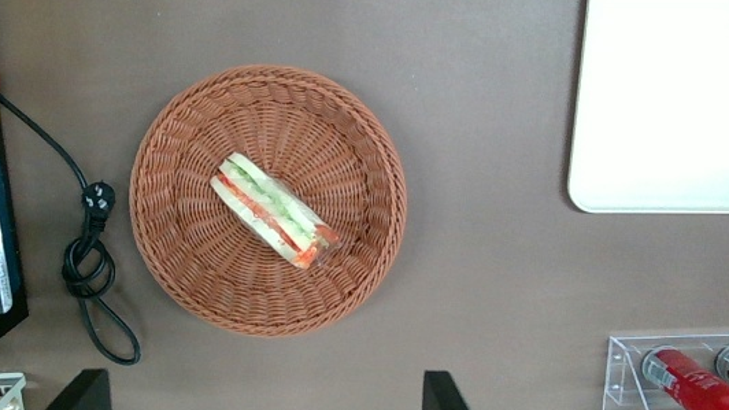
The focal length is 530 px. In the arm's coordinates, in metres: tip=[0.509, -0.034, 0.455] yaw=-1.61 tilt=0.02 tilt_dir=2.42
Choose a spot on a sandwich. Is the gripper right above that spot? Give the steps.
Sandwich: at (272, 211)
Going straight down, the gripper lands at: (303, 181)
Gap right in the image ≈ -0.030 m
Gap up in the image ≈ -0.019 m
Image right, in the arm's axes = (cos(yaw), sin(yaw)) = (cos(-1.61), sin(-1.61)) = (-0.039, -0.999)
Image up, in the arm's axes = (-sin(yaw), cos(yaw)) = (0.999, -0.039)
Move = gap right × image right + gap up × image up = -0.030 × (-0.039, -0.999) + (-0.019) × (0.999, -0.039) = (-0.018, 0.031) m
New position = tip + move = (0.509, -0.034) + (-0.018, 0.031) = (0.491, -0.003) m
Distance to move = √((-0.018)² + 0.031²) = 0.036 m
Lined up (within 0.02 m)? 0.036 ≥ 0.02, so no
